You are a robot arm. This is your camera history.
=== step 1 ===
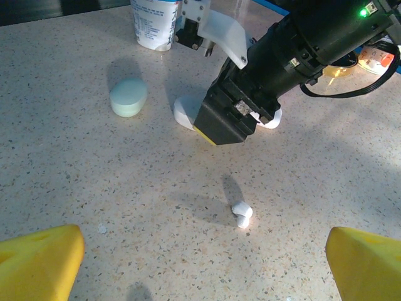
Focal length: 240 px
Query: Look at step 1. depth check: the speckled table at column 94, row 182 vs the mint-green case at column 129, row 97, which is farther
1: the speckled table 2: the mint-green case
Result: 2
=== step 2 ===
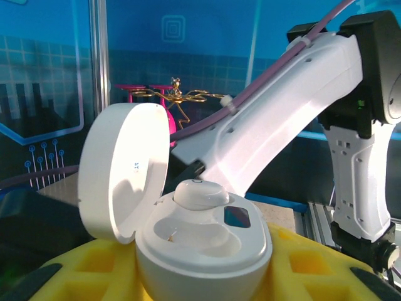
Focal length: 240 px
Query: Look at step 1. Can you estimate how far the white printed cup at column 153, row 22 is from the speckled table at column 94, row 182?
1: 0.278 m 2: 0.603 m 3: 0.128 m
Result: 1
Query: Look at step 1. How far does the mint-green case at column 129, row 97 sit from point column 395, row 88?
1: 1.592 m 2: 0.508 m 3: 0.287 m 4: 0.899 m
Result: 2
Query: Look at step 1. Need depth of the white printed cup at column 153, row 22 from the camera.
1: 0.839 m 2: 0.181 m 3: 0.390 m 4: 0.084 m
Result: 3
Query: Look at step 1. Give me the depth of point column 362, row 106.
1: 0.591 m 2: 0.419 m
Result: 2
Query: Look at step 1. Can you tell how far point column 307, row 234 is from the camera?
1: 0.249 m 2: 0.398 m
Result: 1
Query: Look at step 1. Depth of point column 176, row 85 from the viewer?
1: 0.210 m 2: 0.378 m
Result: 2
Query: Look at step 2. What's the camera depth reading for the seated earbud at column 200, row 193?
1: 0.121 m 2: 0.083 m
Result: 2
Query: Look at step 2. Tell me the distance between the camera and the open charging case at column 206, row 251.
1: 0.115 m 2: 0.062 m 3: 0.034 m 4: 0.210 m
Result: 2
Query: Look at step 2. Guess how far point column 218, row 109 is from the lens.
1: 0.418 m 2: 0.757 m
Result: 2
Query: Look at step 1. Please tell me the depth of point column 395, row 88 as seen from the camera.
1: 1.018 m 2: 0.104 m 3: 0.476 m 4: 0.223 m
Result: 3
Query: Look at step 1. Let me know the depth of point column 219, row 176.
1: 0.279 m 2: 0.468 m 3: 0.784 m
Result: 1
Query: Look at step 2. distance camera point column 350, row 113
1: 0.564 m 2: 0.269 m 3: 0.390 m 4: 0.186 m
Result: 2
